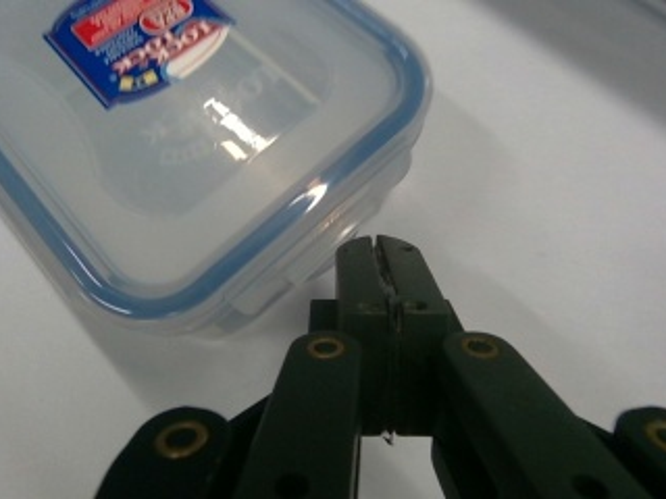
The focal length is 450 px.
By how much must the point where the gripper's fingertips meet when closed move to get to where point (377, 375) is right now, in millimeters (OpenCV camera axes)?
(-2, 15, -34)

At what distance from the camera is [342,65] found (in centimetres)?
10.8

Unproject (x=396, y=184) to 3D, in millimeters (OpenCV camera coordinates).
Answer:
(20, -21, 145)

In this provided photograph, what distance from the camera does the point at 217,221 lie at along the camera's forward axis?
9.4 centimetres

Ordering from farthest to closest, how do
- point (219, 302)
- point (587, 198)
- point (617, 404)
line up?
point (587, 198) → point (617, 404) → point (219, 302)

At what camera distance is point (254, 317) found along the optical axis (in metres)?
0.14

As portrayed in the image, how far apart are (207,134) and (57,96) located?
0.125ft

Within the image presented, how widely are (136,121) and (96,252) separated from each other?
1.21 inches

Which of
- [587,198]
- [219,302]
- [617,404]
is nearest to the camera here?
[219,302]

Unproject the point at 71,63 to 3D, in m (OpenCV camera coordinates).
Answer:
(-0.062, -0.044, 0.107)

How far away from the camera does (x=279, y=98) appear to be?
102 mm

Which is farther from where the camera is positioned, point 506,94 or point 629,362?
point 506,94

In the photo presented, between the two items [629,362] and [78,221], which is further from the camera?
[629,362]

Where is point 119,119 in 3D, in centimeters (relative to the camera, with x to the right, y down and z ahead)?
(-4.8, -2.9, 10.1)

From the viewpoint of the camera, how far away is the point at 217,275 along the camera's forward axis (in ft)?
0.30

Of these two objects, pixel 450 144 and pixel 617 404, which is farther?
pixel 450 144

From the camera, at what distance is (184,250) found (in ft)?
0.30

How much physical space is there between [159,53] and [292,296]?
0.238 ft

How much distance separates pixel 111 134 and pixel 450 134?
0.355 feet

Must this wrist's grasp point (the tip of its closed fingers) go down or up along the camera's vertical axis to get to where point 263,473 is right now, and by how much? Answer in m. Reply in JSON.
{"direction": "down", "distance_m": 0.018}

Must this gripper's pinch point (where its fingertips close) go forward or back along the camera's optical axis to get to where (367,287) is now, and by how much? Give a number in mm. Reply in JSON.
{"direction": "back", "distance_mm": 25}

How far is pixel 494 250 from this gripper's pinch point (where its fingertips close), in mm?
52

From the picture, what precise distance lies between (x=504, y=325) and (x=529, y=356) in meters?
0.01

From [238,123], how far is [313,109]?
0.02 m

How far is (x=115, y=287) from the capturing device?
9.0 centimetres

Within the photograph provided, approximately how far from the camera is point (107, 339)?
136 mm

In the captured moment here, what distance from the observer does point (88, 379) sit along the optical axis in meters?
0.13
